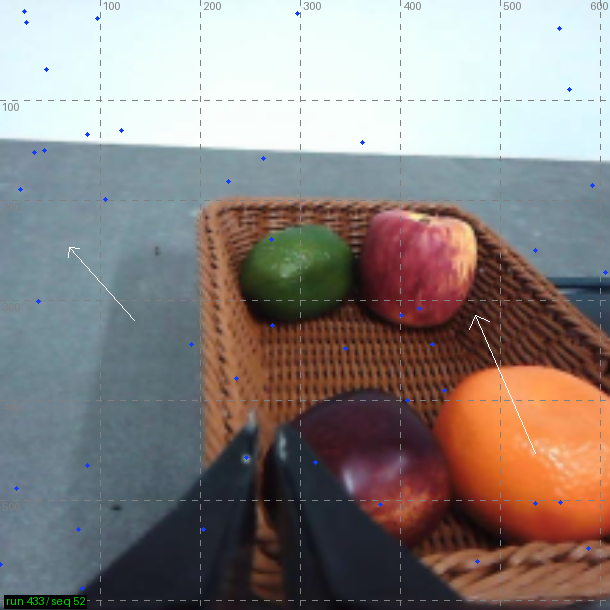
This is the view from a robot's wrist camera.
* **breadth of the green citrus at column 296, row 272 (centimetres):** 7.2
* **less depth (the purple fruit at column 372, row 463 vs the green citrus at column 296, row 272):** purple fruit
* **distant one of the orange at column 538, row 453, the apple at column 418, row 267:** apple
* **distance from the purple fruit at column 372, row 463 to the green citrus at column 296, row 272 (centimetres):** 16.0
